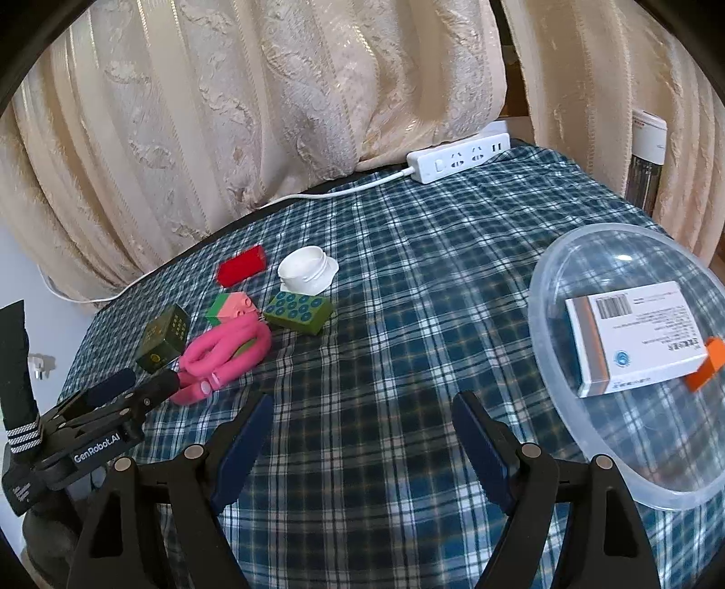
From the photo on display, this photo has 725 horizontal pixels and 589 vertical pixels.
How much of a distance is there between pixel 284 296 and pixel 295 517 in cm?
18.5

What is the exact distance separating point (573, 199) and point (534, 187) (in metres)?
0.055

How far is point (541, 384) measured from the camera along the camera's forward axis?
14.2 centimetres

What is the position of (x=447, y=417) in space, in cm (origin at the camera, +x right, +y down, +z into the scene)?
(4.9, 5.8, 15.2)

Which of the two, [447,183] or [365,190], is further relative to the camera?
[365,190]

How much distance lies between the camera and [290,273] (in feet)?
0.865

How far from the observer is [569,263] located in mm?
183

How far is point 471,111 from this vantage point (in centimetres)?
27.5

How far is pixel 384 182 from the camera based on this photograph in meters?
0.352

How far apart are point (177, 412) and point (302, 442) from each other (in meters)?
0.147

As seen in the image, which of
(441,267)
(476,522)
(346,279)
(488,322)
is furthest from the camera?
(346,279)

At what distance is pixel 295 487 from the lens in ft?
0.484

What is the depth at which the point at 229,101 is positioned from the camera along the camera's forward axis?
0.307m

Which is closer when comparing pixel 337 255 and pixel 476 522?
pixel 476 522

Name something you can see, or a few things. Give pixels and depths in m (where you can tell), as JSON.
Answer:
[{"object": "white medicine box", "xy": [635, 338]}, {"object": "clear plastic bowl", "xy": [595, 439]}, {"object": "white power strip", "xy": [458, 156], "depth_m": 0.340}]

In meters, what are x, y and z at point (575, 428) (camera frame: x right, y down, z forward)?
(0.096, 0.050, 0.094)

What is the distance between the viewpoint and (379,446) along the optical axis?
152 millimetres

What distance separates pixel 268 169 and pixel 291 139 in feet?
0.246
